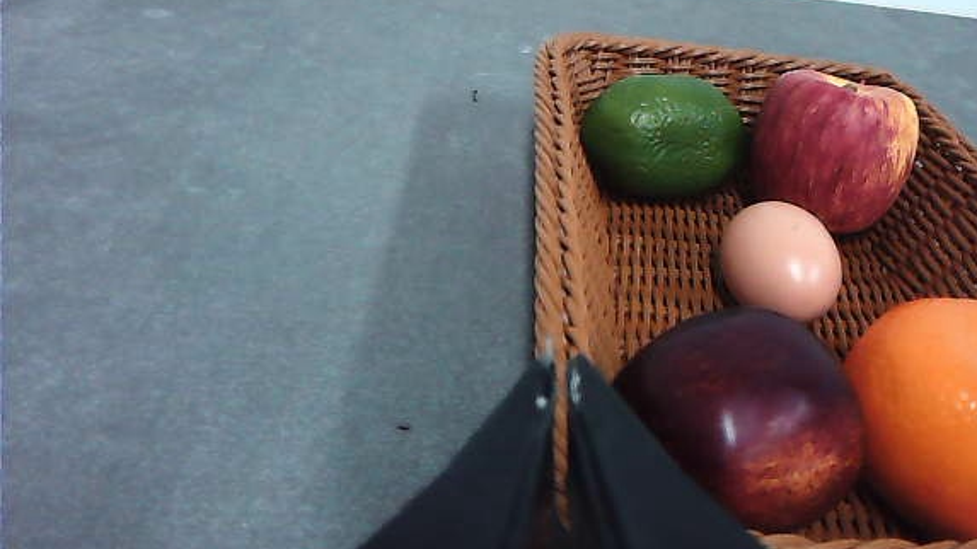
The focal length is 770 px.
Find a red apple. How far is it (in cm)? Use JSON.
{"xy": [832, 147], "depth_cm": 32.9}
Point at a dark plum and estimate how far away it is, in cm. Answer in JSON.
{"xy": [752, 413], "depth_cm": 19.1}
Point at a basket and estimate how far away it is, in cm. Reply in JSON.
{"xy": [573, 213], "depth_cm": 25.7}
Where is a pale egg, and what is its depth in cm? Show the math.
Pixel: (780, 260)
Edge pixels: (722, 242), (840, 275)
Span in the image = √((840 - 722)² + (275 - 242)²) = 123 px
Actual span ≈ 4.5 cm
Distance = focal length · actual span / span in the image = 770 · 4.5 / 123 = 28.2 cm
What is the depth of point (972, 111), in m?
0.554
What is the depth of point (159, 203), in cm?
33.5
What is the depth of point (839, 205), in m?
0.337
